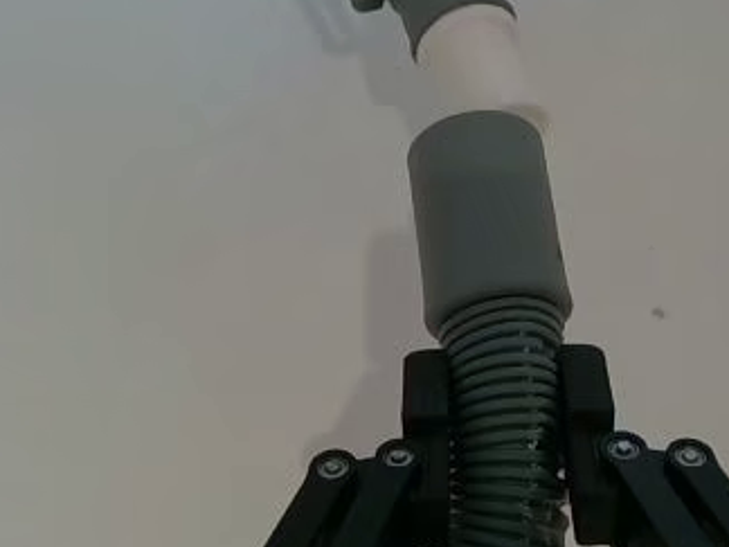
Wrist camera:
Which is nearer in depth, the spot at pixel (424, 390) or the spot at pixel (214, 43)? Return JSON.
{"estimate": "spot at pixel (424, 390)"}
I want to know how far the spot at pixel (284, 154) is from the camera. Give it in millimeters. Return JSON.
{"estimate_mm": 348}
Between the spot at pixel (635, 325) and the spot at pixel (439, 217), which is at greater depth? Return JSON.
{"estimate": "spot at pixel (635, 325)"}
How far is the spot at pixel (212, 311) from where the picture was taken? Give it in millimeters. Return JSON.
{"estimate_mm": 323}
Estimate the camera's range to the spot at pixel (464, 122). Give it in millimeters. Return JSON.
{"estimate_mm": 181}
